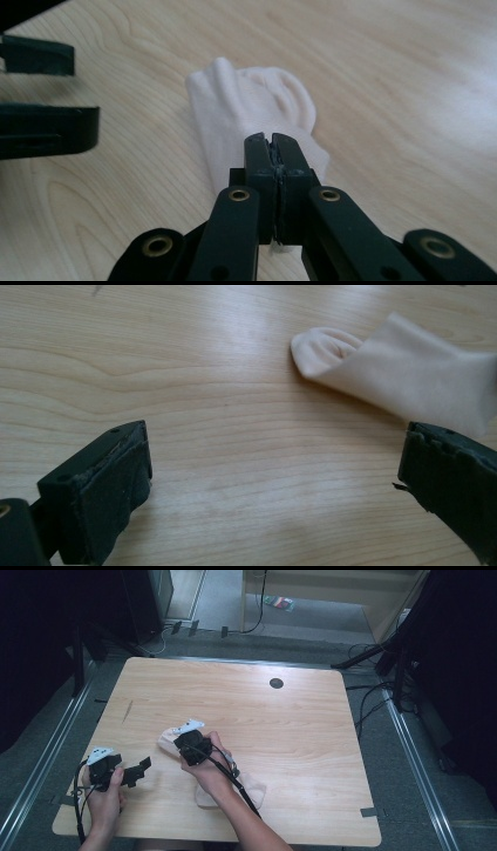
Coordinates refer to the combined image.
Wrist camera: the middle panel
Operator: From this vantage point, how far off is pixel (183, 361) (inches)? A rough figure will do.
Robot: 6 in.
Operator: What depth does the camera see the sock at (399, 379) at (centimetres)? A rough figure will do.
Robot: 15 cm.
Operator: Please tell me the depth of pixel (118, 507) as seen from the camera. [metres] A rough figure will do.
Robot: 0.07 m.
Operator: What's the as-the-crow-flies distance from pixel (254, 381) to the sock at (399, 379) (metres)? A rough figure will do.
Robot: 0.08 m.
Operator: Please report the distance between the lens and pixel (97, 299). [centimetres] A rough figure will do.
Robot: 15 cm.
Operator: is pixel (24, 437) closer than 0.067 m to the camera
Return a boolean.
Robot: False
